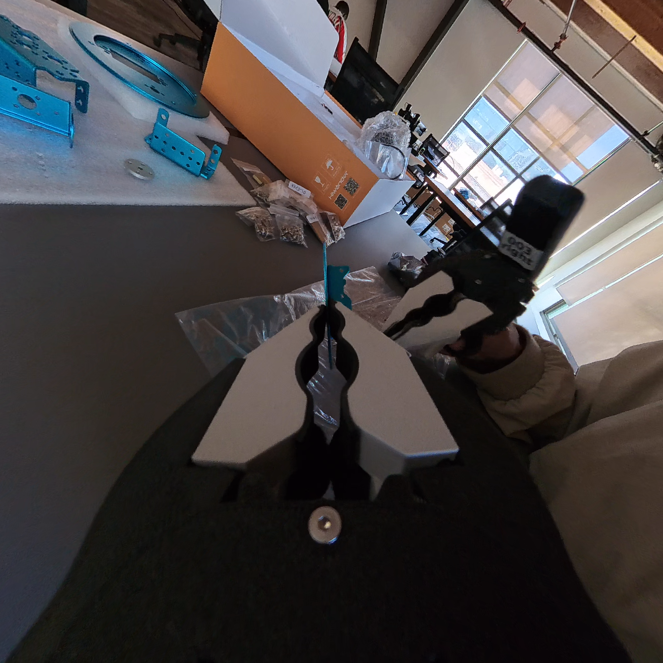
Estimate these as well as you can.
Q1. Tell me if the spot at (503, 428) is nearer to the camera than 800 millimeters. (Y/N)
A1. Y

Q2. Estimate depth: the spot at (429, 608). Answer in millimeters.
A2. 41 millimeters

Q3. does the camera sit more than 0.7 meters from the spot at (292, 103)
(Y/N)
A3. N

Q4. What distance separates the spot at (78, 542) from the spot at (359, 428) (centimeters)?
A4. 11.3 centimeters

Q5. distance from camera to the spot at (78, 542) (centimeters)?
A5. 9.9 centimeters

